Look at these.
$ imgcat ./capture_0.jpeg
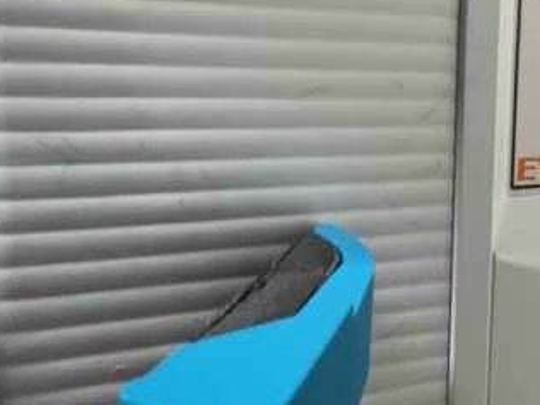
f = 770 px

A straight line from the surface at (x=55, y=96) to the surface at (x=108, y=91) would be 0.8 centimetres long.
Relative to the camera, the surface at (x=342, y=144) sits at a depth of 14.7 centimetres.
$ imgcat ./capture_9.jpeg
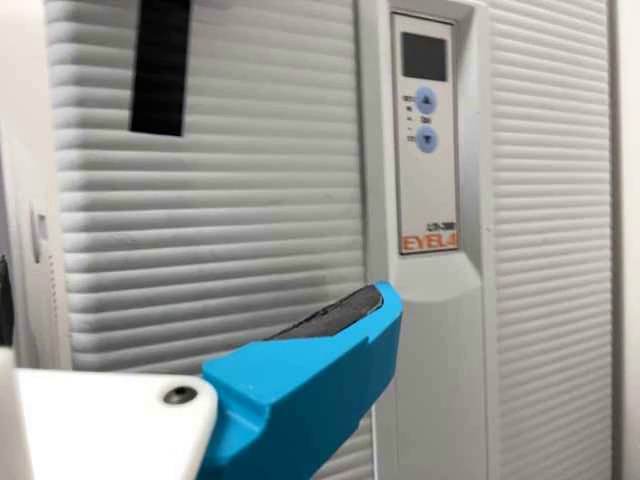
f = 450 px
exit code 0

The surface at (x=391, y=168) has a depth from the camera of 18.5 centimetres.
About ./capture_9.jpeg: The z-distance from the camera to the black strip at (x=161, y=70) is 15.1 centimetres.
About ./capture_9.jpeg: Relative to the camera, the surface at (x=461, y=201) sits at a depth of 19.7 centimetres.
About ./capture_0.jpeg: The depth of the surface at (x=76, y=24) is 12.1 centimetres.
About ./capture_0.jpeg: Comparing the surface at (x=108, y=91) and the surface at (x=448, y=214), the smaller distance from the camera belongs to the surface at (x=108, y=91).
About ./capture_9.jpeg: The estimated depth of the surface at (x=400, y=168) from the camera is 18.8 centimetres.
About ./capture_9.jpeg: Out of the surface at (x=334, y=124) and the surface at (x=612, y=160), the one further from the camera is the surface at (x=612, y=160).
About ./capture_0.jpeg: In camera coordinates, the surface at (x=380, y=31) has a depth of 14.7 centimetres.
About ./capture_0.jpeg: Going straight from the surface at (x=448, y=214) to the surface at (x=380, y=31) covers 4.2 centimetres.
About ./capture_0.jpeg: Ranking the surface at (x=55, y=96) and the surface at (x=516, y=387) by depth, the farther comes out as the surface at (x=516, y=387).
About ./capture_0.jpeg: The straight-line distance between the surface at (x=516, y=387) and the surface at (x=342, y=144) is 7.2 centimetres.
